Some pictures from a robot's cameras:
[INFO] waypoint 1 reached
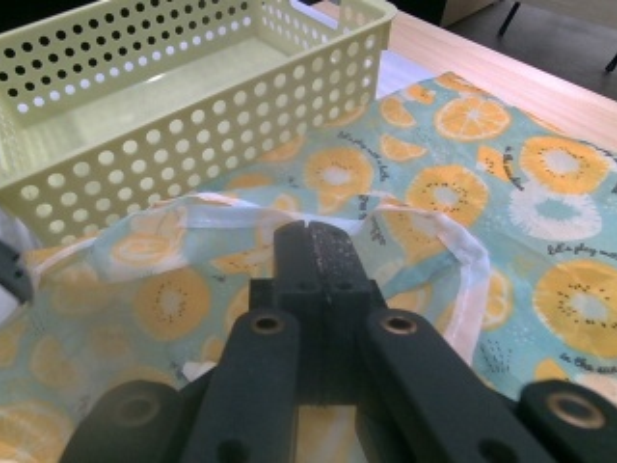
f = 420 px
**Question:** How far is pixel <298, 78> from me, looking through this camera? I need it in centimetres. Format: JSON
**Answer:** {"result_cm": 27.4}

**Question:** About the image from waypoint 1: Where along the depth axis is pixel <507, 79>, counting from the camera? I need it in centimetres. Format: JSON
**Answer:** {"result_cm": 40.1}

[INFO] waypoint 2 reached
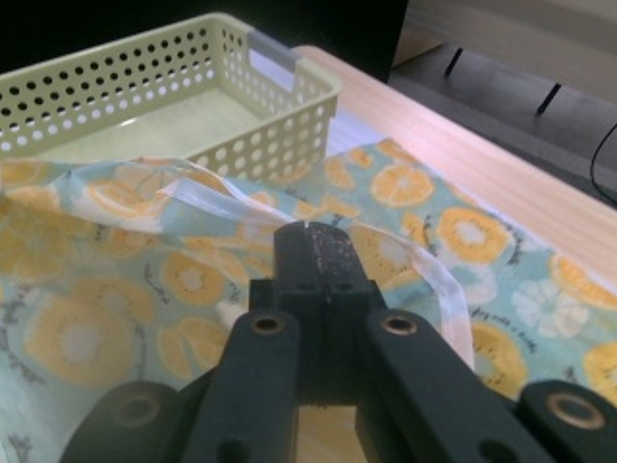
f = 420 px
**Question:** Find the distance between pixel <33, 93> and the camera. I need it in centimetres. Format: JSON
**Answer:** {"result_cm": 36.2}

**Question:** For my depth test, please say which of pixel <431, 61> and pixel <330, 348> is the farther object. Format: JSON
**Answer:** {"result": "pixel <431, 61>"}

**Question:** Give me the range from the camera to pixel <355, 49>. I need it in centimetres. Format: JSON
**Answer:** {"result_cm": 133.8}

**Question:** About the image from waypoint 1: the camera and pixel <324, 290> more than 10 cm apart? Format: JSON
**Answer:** {"result": false}

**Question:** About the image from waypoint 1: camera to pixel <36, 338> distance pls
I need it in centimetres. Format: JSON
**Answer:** {"result_cm": 21.6}

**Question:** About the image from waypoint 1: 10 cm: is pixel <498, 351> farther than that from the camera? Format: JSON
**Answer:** {"result": true}

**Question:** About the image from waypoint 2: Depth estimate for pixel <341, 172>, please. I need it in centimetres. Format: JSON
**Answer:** {"result_cm": 35.8}

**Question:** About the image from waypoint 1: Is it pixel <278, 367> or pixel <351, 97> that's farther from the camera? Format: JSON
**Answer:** {"result": "pixel <351, 97>"}

